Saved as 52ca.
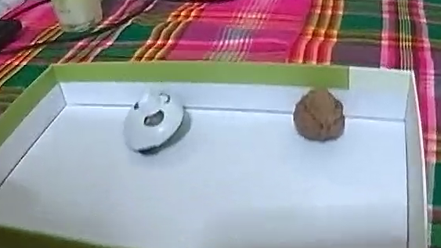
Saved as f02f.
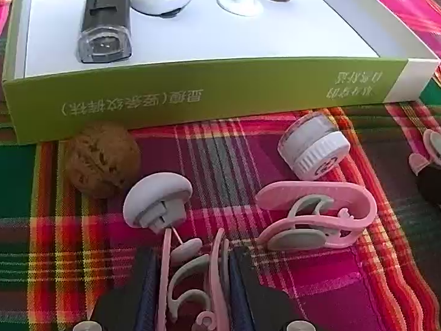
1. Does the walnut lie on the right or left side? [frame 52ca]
right
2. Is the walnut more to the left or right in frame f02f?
left
